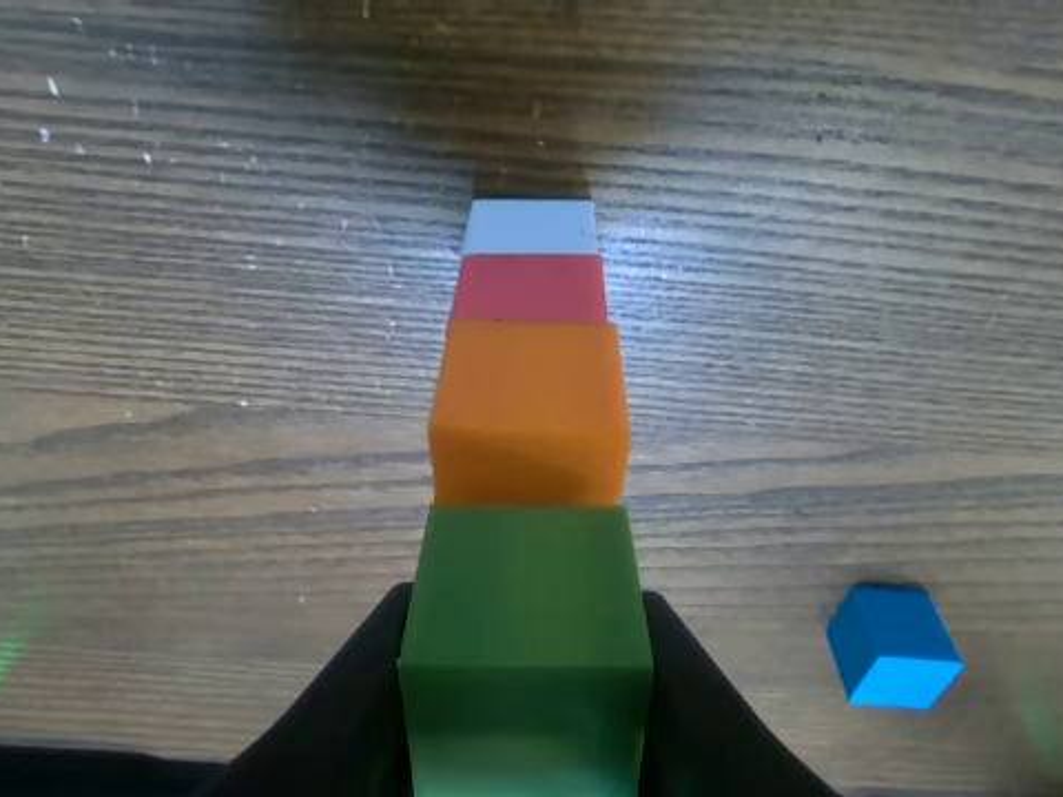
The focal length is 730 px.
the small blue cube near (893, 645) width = 3.4 centimeters
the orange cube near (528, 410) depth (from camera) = 9.8 centimeters
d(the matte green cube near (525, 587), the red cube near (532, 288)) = 5.5 centimeters
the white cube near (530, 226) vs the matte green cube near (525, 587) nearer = The matte green cube
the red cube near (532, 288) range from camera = 12.1 centimeters
